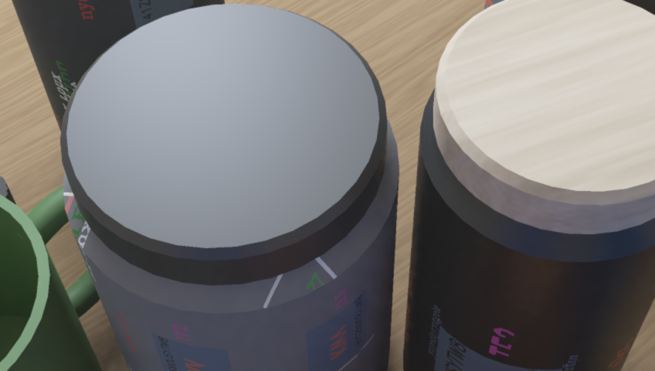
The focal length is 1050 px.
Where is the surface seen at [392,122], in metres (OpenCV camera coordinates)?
(0.026, -0.025, 0.411)

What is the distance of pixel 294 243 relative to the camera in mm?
234

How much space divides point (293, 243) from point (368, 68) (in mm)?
54

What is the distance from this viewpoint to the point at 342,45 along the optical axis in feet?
0.868

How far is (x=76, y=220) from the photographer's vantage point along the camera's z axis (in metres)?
0.258

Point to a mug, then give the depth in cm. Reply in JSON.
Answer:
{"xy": [52, 308], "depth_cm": 28.3}

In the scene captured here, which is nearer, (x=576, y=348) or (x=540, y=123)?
(x=540, y=123)

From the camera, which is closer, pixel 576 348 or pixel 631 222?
pixel 631 222

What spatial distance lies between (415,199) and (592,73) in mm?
57

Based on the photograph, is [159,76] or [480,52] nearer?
[480,52]

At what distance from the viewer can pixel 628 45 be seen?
0.237 metres

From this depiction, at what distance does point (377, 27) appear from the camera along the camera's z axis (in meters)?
0.441

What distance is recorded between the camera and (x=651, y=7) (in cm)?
31.3

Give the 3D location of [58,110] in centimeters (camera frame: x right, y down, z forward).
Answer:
(-9.1, -2.5, 35.6)

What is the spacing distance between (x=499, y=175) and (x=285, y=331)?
7.0 cm

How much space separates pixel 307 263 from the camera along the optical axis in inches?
9.69

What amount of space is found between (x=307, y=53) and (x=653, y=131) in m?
0.087

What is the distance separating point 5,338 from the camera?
356mm
